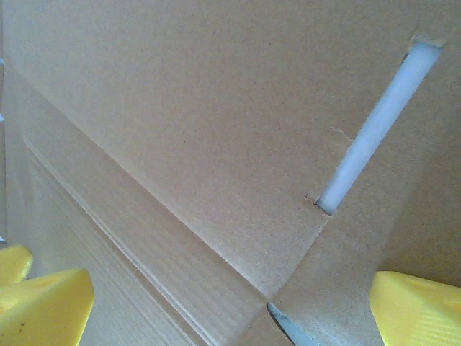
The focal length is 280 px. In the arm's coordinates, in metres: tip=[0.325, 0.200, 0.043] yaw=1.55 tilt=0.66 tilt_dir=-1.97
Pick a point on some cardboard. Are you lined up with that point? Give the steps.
Cardboard: at (216, 107)
Where the gripper would land if lowered vertically: (274, 251)
Offset right in the image: about -0.028 m
Offset up in the image: about 0.058 m
Image right, in the arm's axes = (cos(yaw), sin(yaw)) = (cos(1.55), sin(1.55)) = (0.021, 1.000)
Image up, in the arm's axes = (-sin(yaw), cos(yaw)) = (-1.000, 0.021)
Move = offset right * image right + offset up * image up = -0.028 * (0.021, 1.000) + 0.058 * (-1.000, 0.021) = (-0.059, -0.027) m
Goal = tip + move = (0.325, 0.200) + (-0.059, -0.027) = (0.266, 0.173) m
Length of the move = sqrt((-0.059)^2 + (-0.027)^2) = 0.065 m
Lined up (within 0.02 m)? 0.065 >= 0.02, so no
